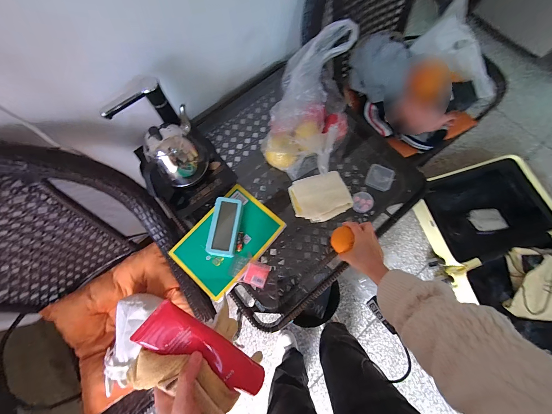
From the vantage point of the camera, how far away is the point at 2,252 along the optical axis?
0.639 metres

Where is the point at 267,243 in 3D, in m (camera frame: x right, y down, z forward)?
(-0.023, 0.097, 0.649)

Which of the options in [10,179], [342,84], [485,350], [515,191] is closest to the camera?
[485,350]

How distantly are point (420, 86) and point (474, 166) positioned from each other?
719 millimetres

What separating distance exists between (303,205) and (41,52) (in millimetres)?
697

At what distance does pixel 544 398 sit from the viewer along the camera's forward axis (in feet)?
0.667

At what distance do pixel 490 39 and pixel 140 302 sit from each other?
87.36 inches

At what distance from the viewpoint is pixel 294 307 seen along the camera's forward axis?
62.6 centimetres

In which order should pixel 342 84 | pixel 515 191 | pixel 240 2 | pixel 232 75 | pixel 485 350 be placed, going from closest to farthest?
pixel 485 350
pixel 240 2
pixel 232 75
pixel 342 84
pixel 515 191

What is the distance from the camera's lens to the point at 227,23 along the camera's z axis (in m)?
0.721

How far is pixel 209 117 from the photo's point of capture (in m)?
0.820

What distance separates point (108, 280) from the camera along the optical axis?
32.80 inches

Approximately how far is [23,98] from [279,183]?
2.044 ft

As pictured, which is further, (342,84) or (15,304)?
(342,84)

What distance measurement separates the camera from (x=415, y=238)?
1319 mm

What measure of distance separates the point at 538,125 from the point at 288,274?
2003mm

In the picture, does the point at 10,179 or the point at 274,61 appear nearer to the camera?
the point at 10,179

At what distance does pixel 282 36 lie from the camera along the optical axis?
0.767 meters

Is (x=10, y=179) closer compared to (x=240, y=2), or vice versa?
(x=10, y=179)

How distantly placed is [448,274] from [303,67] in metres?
1.230

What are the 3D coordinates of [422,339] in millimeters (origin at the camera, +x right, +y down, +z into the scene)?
(204, 184, 342)

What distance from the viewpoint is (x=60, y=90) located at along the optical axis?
60.3cm

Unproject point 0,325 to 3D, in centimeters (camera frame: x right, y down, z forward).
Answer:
(-81.4, 34.9, 72.6)
